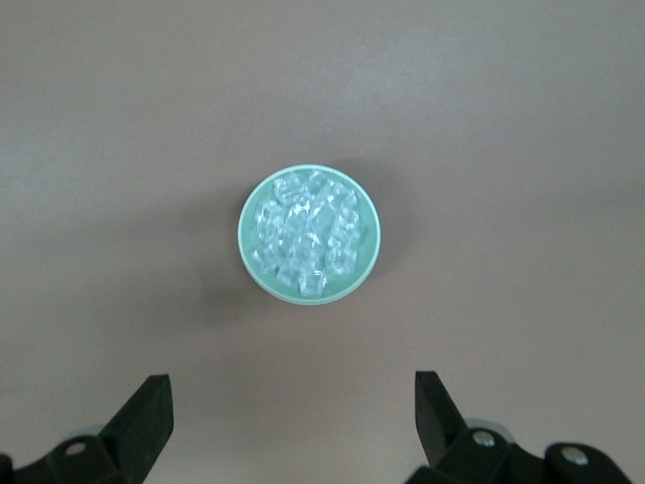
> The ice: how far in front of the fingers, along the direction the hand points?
9.7 inches
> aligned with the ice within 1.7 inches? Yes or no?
yes
